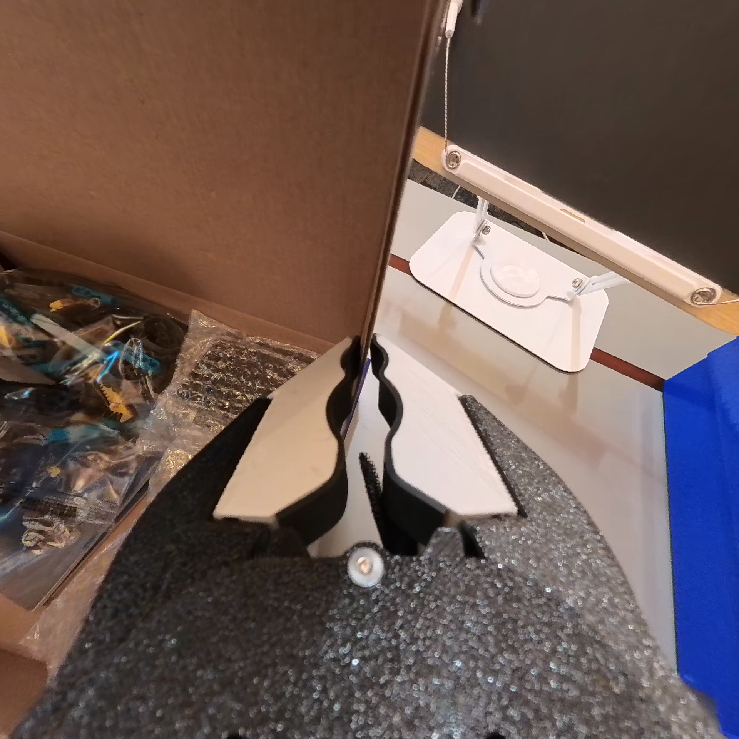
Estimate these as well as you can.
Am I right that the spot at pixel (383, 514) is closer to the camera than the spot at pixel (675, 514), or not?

Yes.

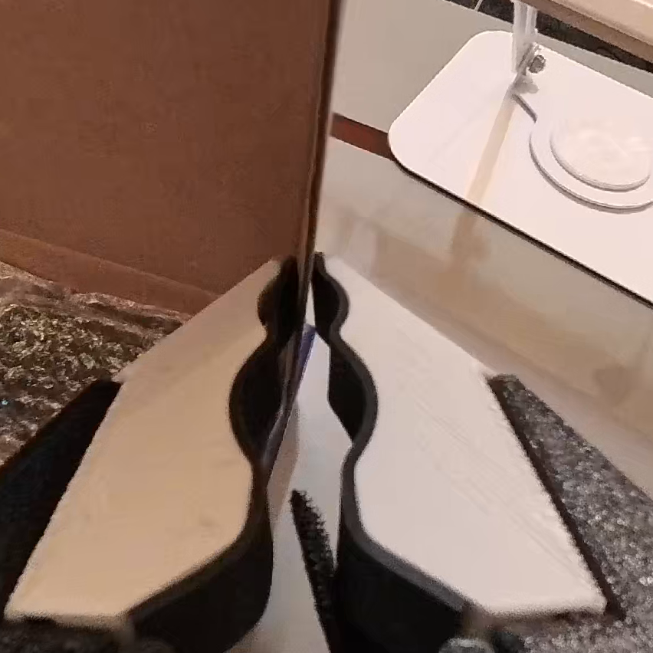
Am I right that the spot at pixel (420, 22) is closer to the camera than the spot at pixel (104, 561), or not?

No.

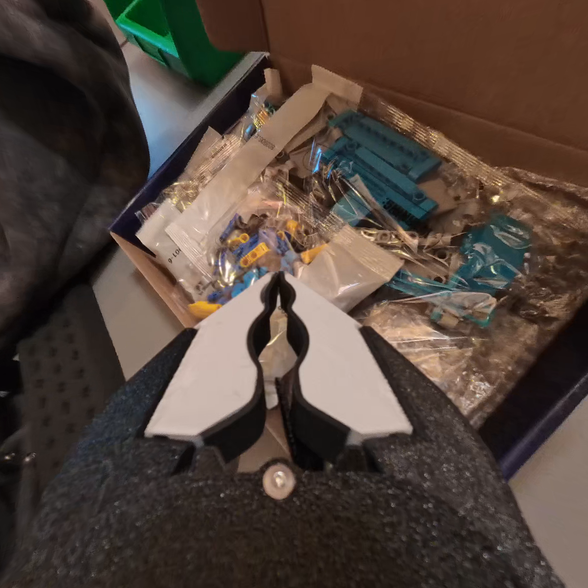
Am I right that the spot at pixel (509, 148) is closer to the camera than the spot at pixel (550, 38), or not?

No.

